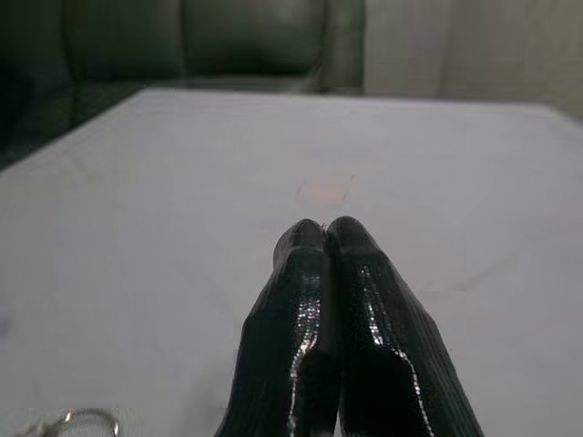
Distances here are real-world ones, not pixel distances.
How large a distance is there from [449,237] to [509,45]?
0.961 metres

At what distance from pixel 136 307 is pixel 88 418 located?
77 millimetres

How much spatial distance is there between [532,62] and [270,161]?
84.0 centimetres

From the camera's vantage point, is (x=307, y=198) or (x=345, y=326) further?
(x=307, y=198)

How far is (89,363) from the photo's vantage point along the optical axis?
216mm

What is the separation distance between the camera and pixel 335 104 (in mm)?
912

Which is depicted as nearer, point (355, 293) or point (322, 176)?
point (355, 293)

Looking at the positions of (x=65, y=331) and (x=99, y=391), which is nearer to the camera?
(x=99, y=391)

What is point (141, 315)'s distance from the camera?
24.7 centimetres

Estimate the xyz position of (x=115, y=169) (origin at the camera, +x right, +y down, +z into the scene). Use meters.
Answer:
(-0.206, -0.051, 0.438)

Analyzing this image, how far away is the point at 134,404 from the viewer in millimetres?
195

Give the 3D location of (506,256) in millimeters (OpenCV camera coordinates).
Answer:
(176, 36, 304)

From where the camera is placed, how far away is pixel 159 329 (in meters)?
0.238

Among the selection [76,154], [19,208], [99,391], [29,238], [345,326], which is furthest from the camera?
[76,154]

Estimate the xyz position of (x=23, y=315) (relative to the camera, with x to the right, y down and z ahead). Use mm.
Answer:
(-177, 68, 247)

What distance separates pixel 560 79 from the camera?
0.846 metres

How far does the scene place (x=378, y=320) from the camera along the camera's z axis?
6.3 cm

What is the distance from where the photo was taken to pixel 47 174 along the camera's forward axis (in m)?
0.427

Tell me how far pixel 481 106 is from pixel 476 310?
0.769 meters

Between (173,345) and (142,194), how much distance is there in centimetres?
20.8

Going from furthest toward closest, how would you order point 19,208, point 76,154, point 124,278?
point 76,154 > point 19,208 > point 124,278

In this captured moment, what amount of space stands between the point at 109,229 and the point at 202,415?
0.670 ft

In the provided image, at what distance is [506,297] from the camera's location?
26.5cm
